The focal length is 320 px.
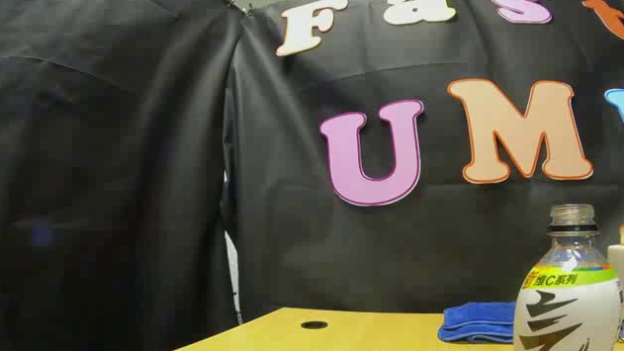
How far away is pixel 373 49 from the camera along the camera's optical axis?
3.177 feet

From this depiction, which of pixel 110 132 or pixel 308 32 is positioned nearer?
pixel 110 132

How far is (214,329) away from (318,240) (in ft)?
1.30

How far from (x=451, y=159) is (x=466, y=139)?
77 millimetres

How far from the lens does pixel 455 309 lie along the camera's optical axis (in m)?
0.56

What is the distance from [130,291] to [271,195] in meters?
0.48

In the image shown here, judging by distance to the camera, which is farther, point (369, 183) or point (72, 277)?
point (369, 183)

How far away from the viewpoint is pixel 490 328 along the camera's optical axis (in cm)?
39.3

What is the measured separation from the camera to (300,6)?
1.19 m

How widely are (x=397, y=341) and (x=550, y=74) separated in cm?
94.8

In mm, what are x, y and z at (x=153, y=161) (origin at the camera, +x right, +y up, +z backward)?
(-389, 57, -720)

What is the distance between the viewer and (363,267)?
788mm

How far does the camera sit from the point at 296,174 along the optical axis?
904mm

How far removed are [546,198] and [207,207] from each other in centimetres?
89.2

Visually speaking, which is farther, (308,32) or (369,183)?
(308,32)

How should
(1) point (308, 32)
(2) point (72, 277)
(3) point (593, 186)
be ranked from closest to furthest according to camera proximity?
1. (2) point (72, 277)
2. (3) point (593, 186)
3. (1) point (308, 32)

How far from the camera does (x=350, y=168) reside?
875 mm

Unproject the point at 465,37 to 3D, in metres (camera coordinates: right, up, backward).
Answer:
(0.466, 0.541, -0.854)

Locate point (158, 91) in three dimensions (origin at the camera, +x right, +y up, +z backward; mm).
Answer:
(-412, 281, -773)

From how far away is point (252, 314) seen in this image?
80.2 centimetres

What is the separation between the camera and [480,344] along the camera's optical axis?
399mm

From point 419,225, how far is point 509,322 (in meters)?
0.40

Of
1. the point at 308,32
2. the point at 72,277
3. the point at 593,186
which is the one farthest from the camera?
the point at 308,32
